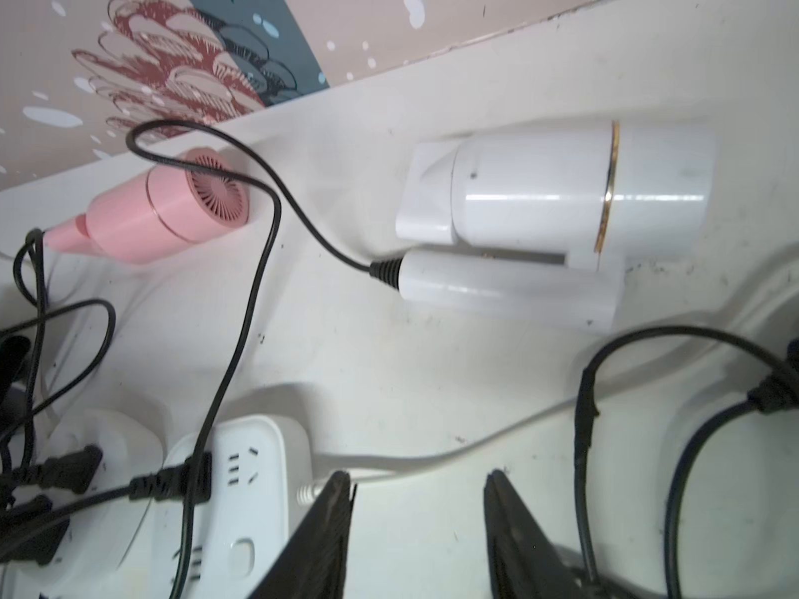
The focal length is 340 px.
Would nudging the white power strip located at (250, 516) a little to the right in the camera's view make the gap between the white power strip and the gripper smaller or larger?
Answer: smaller
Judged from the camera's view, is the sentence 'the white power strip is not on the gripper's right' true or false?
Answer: true
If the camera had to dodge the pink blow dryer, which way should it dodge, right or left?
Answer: right
